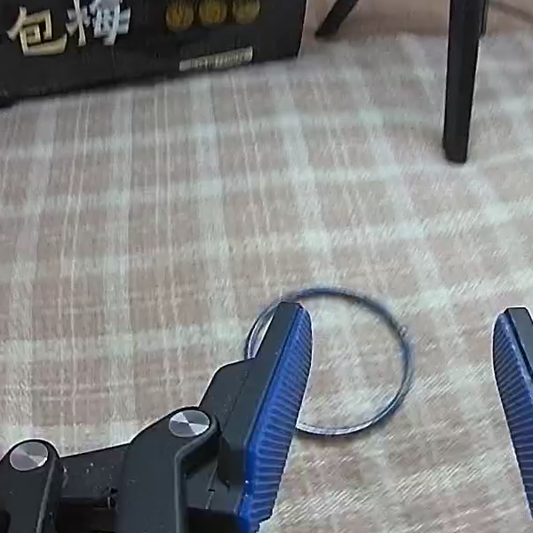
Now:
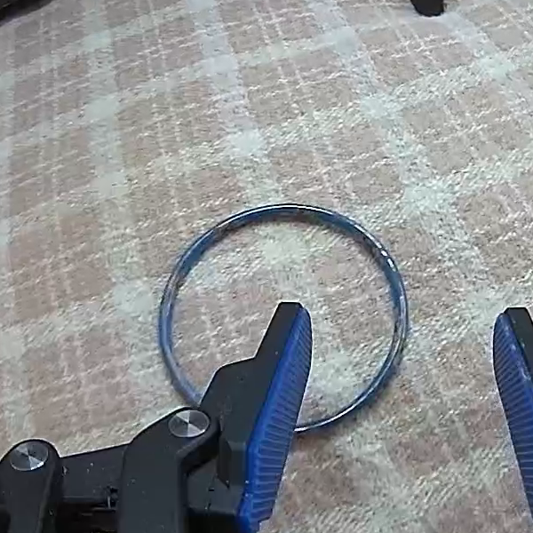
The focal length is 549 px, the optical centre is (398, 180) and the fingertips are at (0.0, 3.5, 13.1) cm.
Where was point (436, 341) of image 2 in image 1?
[427, 392]
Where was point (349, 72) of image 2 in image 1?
[394, 201]
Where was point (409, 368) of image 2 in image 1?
[408, 406]
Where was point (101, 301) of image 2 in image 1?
[201, 328]
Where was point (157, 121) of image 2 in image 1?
[253, 208]
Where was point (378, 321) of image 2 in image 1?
[392, 373]
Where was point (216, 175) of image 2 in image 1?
[295, 258]
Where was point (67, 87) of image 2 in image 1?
[178, 162]
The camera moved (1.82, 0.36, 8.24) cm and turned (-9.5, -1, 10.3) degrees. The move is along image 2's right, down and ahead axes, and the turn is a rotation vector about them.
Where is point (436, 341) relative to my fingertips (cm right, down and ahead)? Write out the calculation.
Same point in image 1: (427, 392)
Lens distortion: too large to triangulate
Depth ≈ 14.5 cm
Right of the camera = (x - centre x) × depth / focal length = (436 - 398) × 14.5 / 549 = 1.0 cm
Down from the camera = (y - centre y) × depth / focal length = (341 - 180) × 14.5 / 549 = 4.3 cm
Offset = (right, down, depth) - fingertips = (1.0, 4.3, 14.5) - (0.0, 3.5, 13.1) = (1.0, 0.8, 1.4) cm
Would closing now pinch that exact spot? maybe
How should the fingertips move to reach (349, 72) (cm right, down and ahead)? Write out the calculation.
Same point in image 1: (394, 201)
Lens distortion: small
With the camera's turn undone = (394, 201) rotated by (9.5, 1, -10.3) degrees = (399, 110)
Parallax in x = 399 - 349 = 50 px
Pixels from centre = 399 - 398 = 1 px
Depth = (focal length × move right - pixels from centre × move ahead) / parallax = (549 × 1.82 - 1 × 8.24) / 50 = (999.18 - 8.24) / 50 = 990.94 / 50 = 19.8 cm
Right of the camera = (x - centre x) × depth / focal length = (349 - 398) × 19.8 / 549 = -1.8 cm
Down from the camera = (y - centre y) × depth / focal length = (72 - 180) × 19.8 / 549 = -3.9 cm
Offset = (right, down, depth) - fingertips = (-1.8, -3.9, 19.8) - (0.0, 3.5, 13.1) = (-1.8, -7.4, 6.7) cm
Would closing now pinch that exact spot? no
